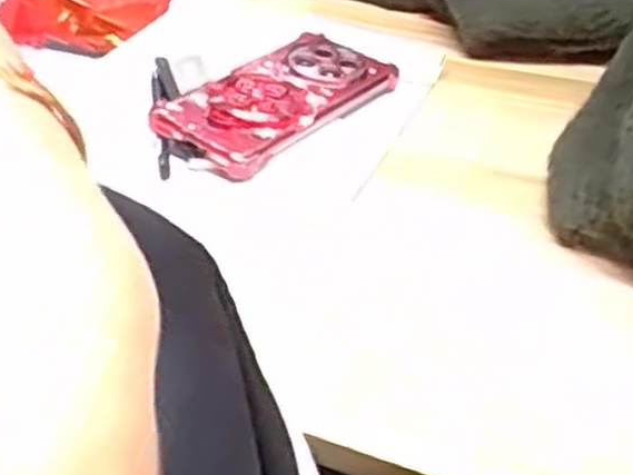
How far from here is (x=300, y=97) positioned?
0.532 metres

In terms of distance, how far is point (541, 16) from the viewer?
61.5cm

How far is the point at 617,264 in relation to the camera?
43.4 cm

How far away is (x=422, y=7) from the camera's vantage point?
68.5cm

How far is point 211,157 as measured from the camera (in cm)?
48.3

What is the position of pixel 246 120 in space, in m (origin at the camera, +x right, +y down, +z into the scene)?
(-0.042, -0.069, 0.502)

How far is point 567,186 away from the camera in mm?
466

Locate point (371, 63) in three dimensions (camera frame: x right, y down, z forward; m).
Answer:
(0.035, -0.114, 0.571)

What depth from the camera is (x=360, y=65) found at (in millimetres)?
571

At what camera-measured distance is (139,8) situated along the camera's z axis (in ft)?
3.007

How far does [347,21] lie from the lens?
0.631 metres

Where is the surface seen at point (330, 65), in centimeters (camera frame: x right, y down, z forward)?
(0.9, -11.4, 56.9)
